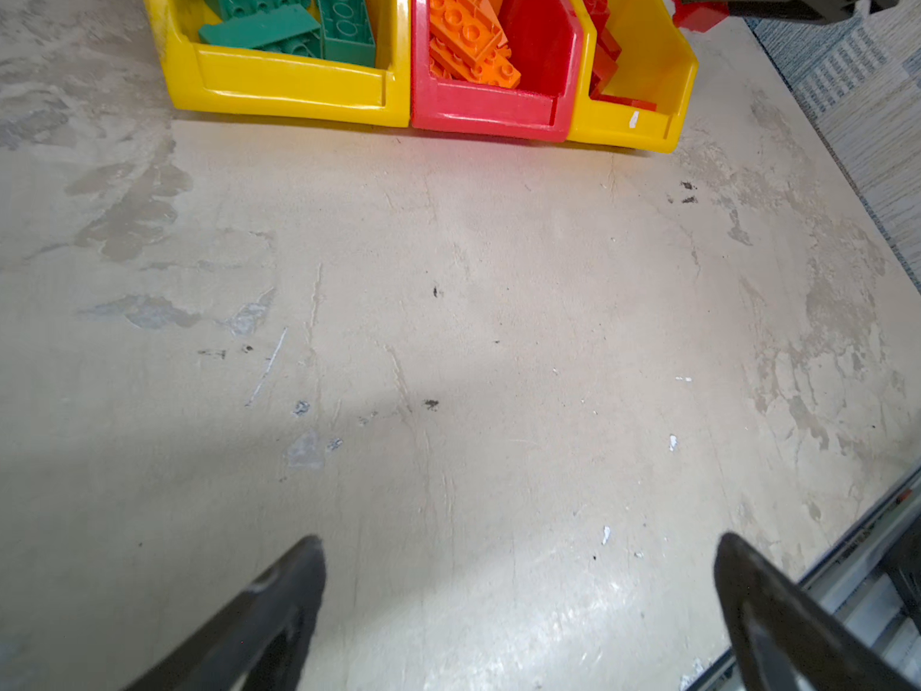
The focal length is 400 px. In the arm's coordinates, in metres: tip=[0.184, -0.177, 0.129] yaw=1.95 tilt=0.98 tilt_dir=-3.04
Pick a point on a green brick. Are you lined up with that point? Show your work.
Green brick: pixel (346, 27)
Spot straight below the gripper: (419, 545)
Error right in the image ≈ -0.085 m
Error up in the image ≈ 0.289 m
Image right, in the arm's axes = (cos(yaw), sin(yaw)) = (cos(1.95), sin(1.95)) = (-0.370, 0.929)
Image up, in the arm's axes = (-sin(yaw), cos(yaw)) = (-0.929, -0.370)
Move = error right · image right + error up · image up = -0.085 · (-0.370, 0.929) + 0.289 · (-0.929, -0.370) = (-0.237, -0.186) m
Goal = tip + move = (0.184, -0.177) + (-0.237, -0.186) = (-0.053, -0.363) m
Distance to move = √((-0.237)² + (-0.186)²) = 0.301 m
Lined up (within 0.02 m)? 0.301 ≥ 0.02, so no
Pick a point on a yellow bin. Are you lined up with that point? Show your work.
Yellow bin: pixel (220, 78)
Spot straight below the gripper: (419, 545)
Error right in the image ≈ -0.129 m
Error up in the image ≈ 0.200 m
Image right, in the arm's axes = (cos(yaw), sin(yaw)) = (cos(1.95), sin(1.95)) = (-0.370, 0.929)
Image up, in the arm's axes = (-sin(yaw), cos(yaw)) = (-0.929, -0.370)
Move = error right · image right + error up · image up = -0.129 · (-0.370, 0.929) + 0.200 · (-0.929, -0.370) = (-0.138, -0.194) m
Goal = tip + move = (0.184, -0.177) + (-0.138, -0.194) = (0.046, -0.371) m
Distance to move = √((-0.138)² + (-0.194)²) = 0.238 m
Lined up (within 0.02 m)? 0.238 ≥ 0.02, so no
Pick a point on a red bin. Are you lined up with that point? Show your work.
Red bin: pixel (452, 106)
Spot straight below the gripper: (419, 545)
Error right in the image ≈ -0.011 m (measured parallel to the ground, though from here the point appears right of the landing spot)
Error up in the image ≈ 0.239 m
Image right, in the arm's axes = (cos(yaw), sin(yaw)) = (cos(1.95), sin(1.95)) = (-0.370, 0.929)
Image up, in the arm's axes = (-sin(yaw), cos(yaw)) = (-0.929, -0.370)
Move = error right · image right + error up · image up = -0.011 · (-0.370, 0.929) + 0.239 · (-0.929, -0.370) = (-0.218, -0.099) m
Goal = tip + move = (0.184, -0.177) + (-0.218, -0.099) = (-0.034, -0.276) m
Distance to move = √((-0.218)² + (-0.099)²) = 0.239 m
Lined up (within 0.02 m)? 0.239 ≥ 0.02, so no
